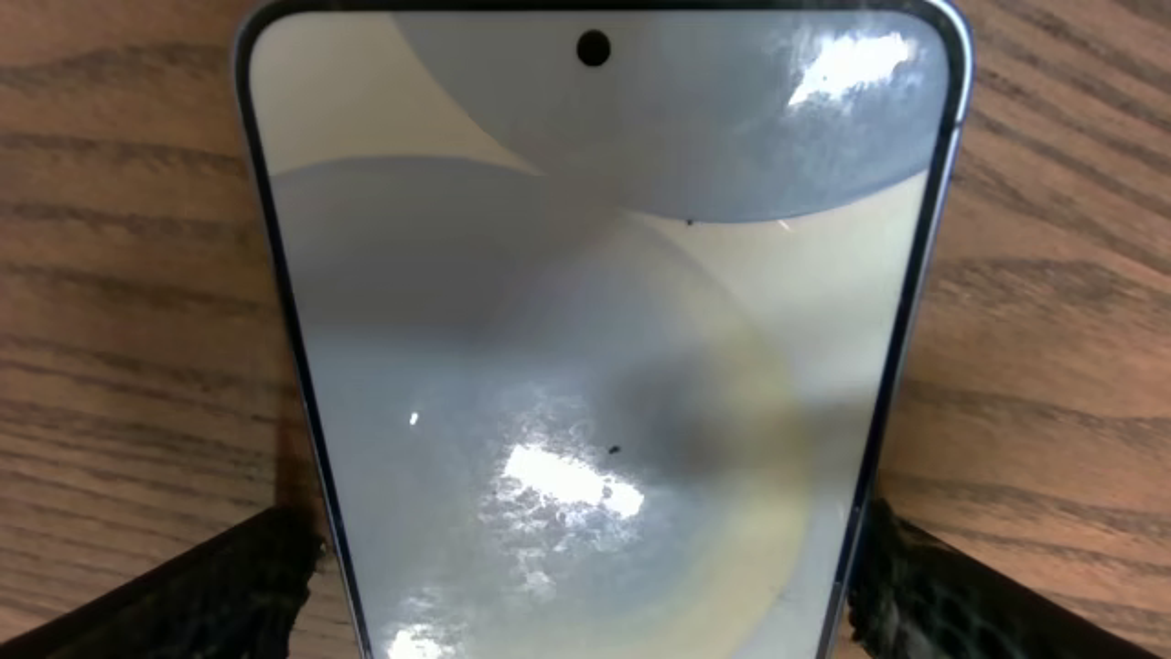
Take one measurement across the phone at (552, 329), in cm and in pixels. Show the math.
Physical size ≈ 7.7 cm
Opposite edges: (288, 329), (908, 329)
Size in the image = 908 - 288 = 620 px
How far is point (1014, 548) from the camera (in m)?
0.094
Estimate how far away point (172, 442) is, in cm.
8.9
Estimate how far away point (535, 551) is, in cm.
8.6
